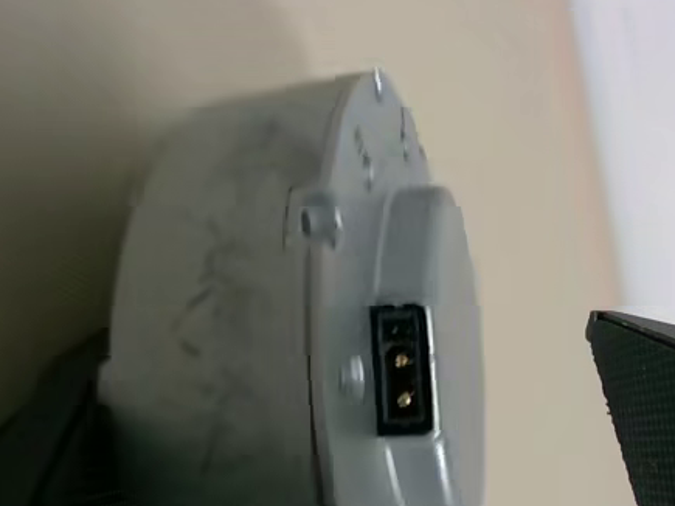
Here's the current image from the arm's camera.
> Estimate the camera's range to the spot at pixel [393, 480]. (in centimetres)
7.4 centimetres
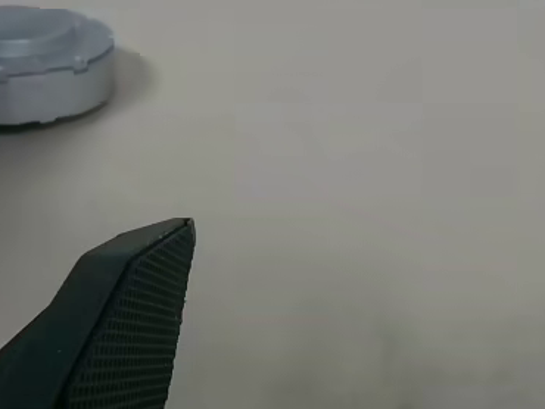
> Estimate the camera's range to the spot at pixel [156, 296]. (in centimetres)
8.7 centimetres
